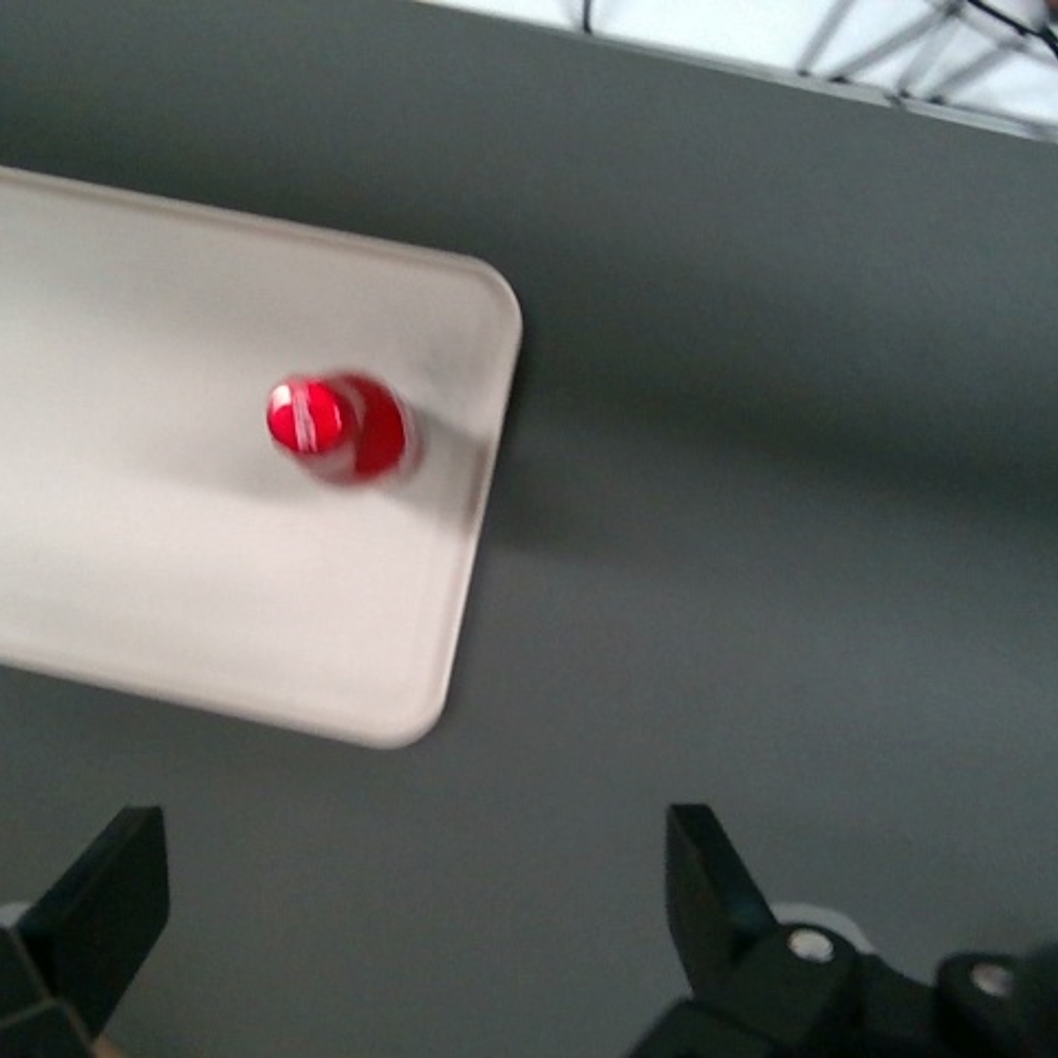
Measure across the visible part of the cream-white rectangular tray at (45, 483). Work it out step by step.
Actual span ≈ 27.4 cm
Edges: (99, 685), (195, 205)
Span in pixels = sqrt((195 - 99)^2 + (685 - 205)^2) = 490 px
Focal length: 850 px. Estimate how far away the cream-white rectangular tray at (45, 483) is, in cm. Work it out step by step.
Distance from the camera = focal length * actual span / span in pixels = 850 * 27.4 / 490 = 47.5 cm
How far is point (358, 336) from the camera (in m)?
0.467
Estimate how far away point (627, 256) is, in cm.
46.1
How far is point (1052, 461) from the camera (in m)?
0.459
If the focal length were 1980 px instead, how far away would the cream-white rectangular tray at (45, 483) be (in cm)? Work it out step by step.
Distance from the camera = focal length * actual span / span in pixels = 1980 * 27.4 / 490 = 110.7 cm
